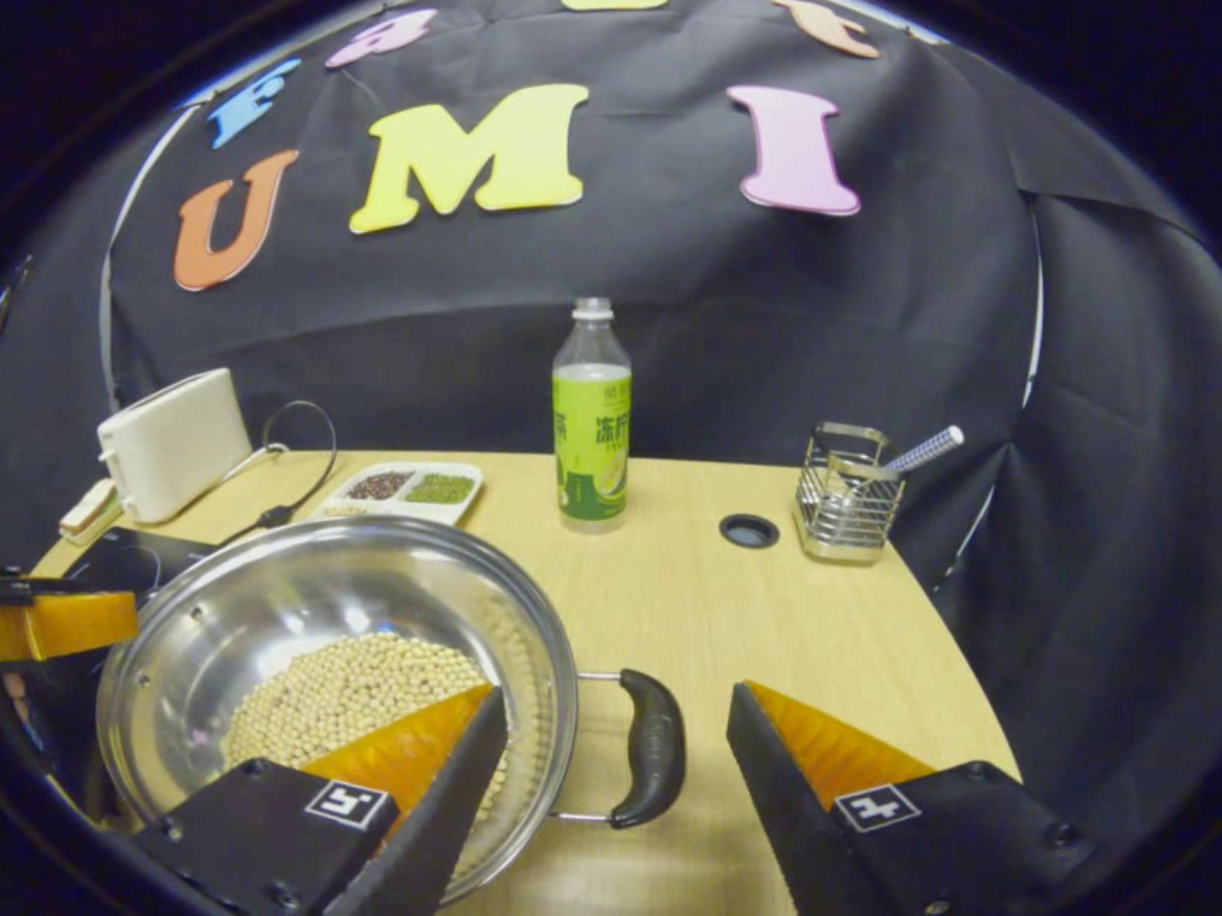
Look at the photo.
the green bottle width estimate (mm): 60
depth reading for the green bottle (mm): 334
